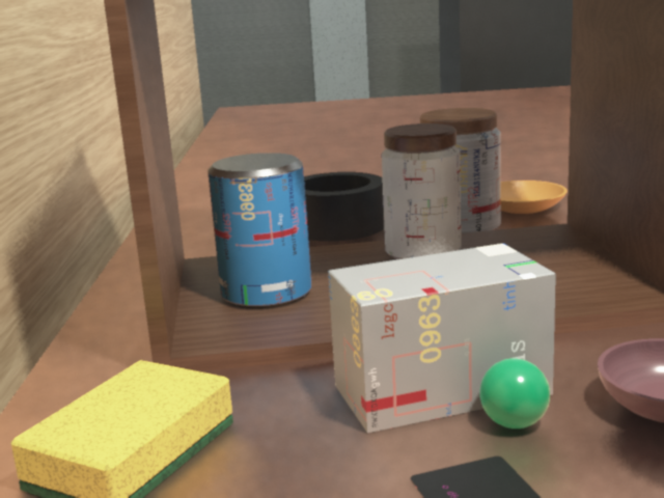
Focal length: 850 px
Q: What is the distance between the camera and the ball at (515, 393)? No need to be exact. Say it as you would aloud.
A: Forty-seven centimetres
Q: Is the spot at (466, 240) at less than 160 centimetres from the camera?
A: Yes
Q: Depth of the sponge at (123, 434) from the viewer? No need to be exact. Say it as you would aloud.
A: Forty-five centimetres
